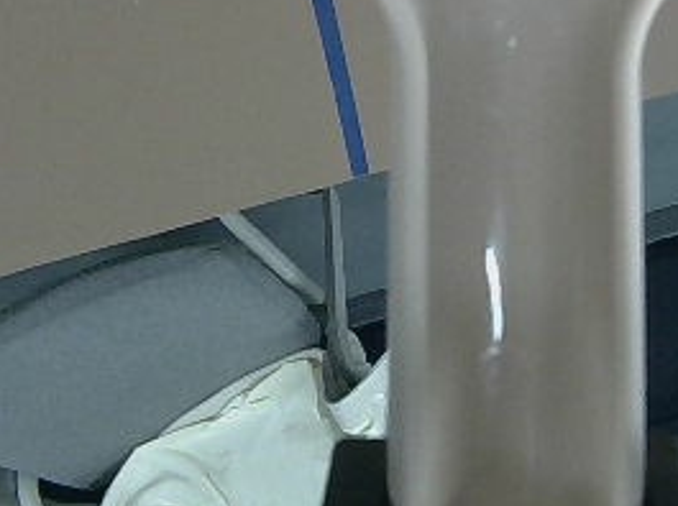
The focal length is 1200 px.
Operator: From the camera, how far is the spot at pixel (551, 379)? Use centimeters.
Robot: About 14.1 centimeters from the camera.
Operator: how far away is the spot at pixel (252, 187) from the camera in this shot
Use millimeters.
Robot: Estimated at 650 millimeters.
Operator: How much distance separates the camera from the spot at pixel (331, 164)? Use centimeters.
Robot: The camera is 65.1 centimeters from the spot at pixel (331, 164).
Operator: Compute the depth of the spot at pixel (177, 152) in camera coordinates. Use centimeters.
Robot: Roughly 61.3 centimeters from the viewpoint.
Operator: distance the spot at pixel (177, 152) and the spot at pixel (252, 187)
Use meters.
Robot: roughly 0.053 meters
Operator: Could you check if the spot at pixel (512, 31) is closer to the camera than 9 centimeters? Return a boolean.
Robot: false
